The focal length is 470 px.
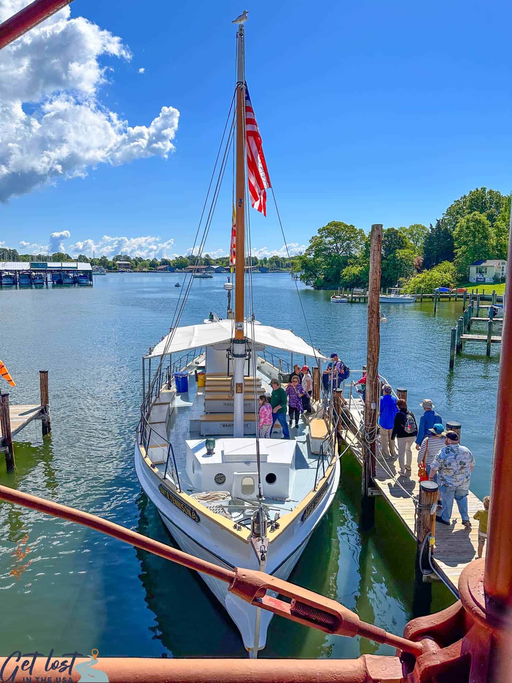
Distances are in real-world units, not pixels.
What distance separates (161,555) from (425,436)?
9.77 m

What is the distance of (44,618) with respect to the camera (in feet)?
30.1

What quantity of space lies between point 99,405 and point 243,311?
1508cm

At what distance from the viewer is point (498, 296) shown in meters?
66.8

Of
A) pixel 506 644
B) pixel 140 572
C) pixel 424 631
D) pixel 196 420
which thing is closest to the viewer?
pixel 506 644

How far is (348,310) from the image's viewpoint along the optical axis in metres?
73.3

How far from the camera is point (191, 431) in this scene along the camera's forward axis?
1287 cm

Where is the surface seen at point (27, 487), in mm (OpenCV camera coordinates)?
(-7264, 4622, 14891)

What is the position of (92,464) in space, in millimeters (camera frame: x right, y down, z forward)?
(-5769, 4319, 16531)

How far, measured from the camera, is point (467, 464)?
8.80 metres

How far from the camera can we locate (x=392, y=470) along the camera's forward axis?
12273 millimetres

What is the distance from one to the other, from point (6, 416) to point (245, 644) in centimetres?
1175

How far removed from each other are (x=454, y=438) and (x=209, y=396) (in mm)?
6476

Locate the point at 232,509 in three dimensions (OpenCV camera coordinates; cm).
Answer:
(-46, 325, 905)

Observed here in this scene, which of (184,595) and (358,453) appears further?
(358,453)

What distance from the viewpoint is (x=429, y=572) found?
8680 mm

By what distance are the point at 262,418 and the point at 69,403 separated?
15800 millimetres

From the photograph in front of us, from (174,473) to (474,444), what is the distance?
42.6 ft

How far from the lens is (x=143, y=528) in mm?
12312

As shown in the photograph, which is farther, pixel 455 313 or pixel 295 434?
pixel 455 313

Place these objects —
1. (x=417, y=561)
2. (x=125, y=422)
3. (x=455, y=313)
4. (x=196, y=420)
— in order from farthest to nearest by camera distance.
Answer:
1. (x=455, y=313)
2. (x=125, y=422)
3. (x=196, y=420)
4. (x=417, y=561)

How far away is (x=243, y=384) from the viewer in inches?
449
